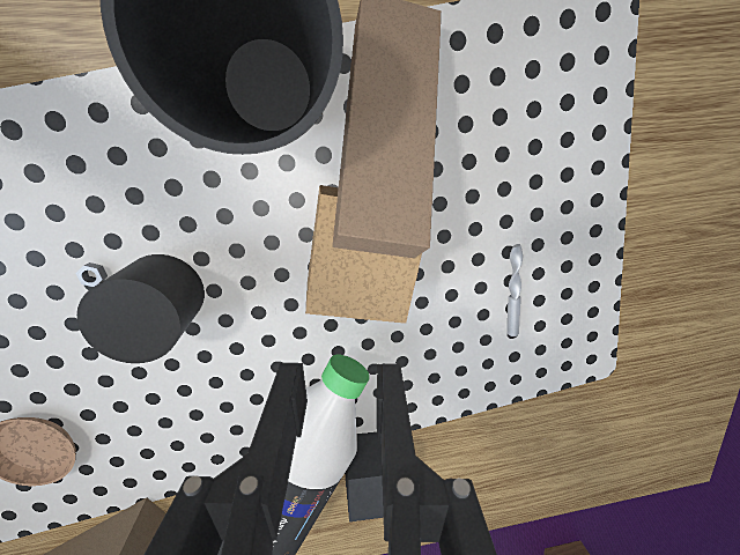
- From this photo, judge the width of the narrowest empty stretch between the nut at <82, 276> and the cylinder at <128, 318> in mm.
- Approximately 8 millimeters
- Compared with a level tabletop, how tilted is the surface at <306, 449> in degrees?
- Approximately 34°
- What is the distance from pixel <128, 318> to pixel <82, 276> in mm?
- Approximately 61 millimeters
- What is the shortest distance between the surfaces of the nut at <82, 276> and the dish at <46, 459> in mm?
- Approximately 110 millimeters
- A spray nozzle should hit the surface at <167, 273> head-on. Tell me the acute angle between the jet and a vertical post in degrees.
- Approximately 90°
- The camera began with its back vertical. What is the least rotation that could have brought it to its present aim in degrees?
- Approximately 69°
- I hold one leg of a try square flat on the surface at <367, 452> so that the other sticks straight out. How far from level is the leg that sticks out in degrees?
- Approximately 0°
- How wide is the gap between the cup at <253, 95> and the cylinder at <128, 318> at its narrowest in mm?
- Approximately 89 millimeters
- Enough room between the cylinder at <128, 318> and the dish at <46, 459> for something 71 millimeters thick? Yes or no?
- Yes
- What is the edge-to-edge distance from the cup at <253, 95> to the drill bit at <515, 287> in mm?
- Approximately 163 millimeters
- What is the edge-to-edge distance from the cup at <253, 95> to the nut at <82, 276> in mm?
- Approximately 126 millimeters
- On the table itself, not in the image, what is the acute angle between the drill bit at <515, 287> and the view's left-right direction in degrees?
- Approximately 84°
